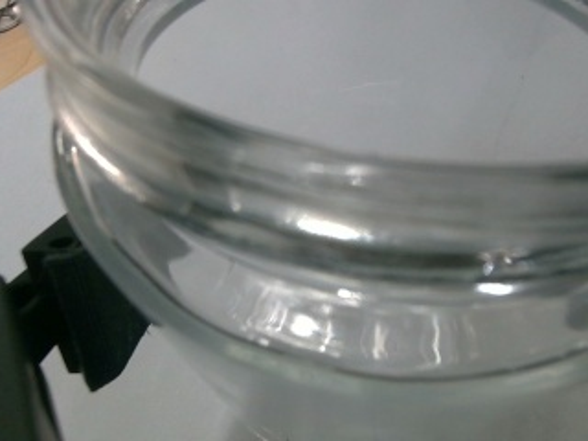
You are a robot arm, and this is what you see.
distance camera the surface at (85, 357)
Use millimetres. A rough figure will do.
About 76 mm from the camera.
camera distance: the surface at (24, 192) less than the surface at (46, 311)? Answer yes or no.
No.
How far is the surface at (35, 223) from me, looking through this camera (millimetres)? A rough figure will do.
203 mm.
which one closer to camera, the surface at (81, 278) or the surface at (32, 190)?
The surface at (81, 278), by the look of it.
Could you estimate how far the surface at (19, 142) is from the camera (millimetres)? A rough figure will do.
Looks like 240 mm.
Between the surface at (85, 357) and the surface at (24, 192), what's the distance (millimetres)? A rough figure will do.
The distance is about 176 mm.
